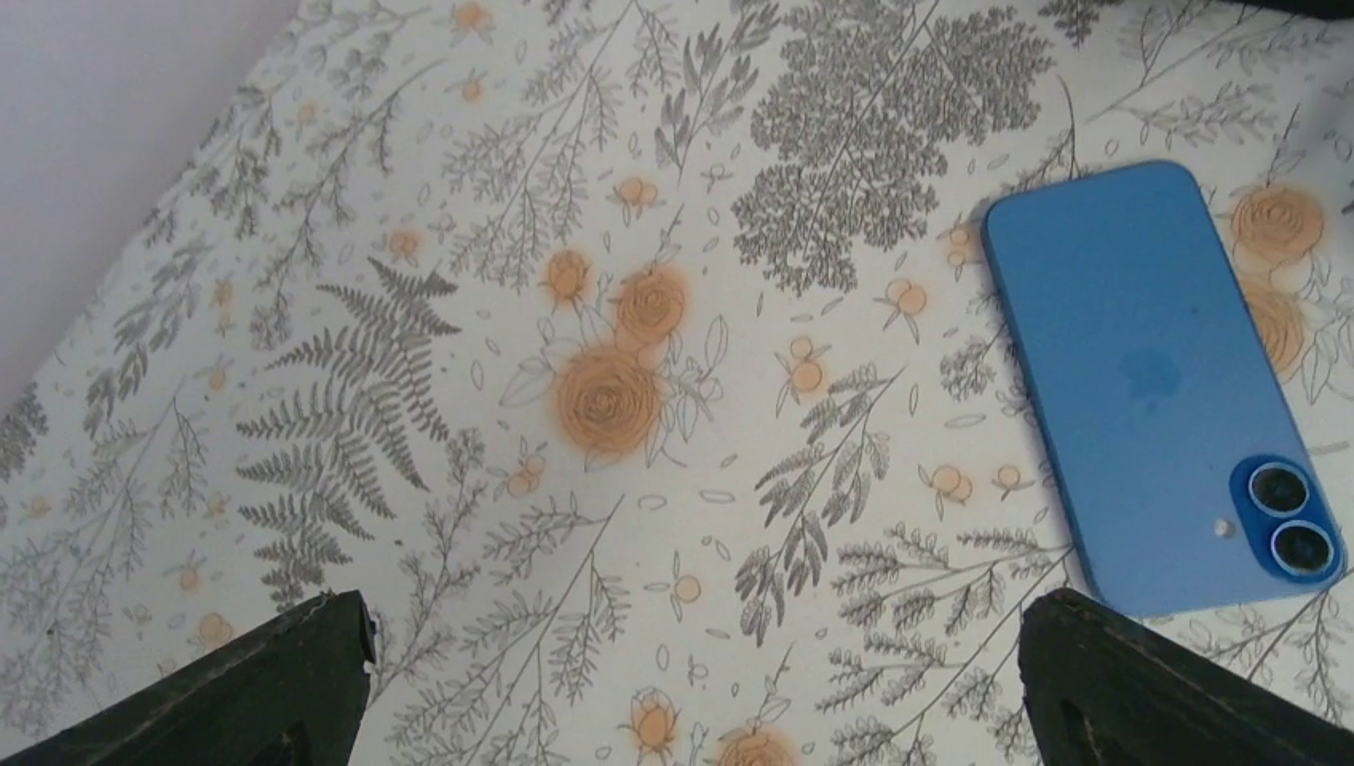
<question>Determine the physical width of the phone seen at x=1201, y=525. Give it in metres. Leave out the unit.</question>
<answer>0.073</answer>
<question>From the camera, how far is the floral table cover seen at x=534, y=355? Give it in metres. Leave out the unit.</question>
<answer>0.282</answer>
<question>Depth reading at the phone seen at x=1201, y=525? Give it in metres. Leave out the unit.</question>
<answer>0.213</answer>
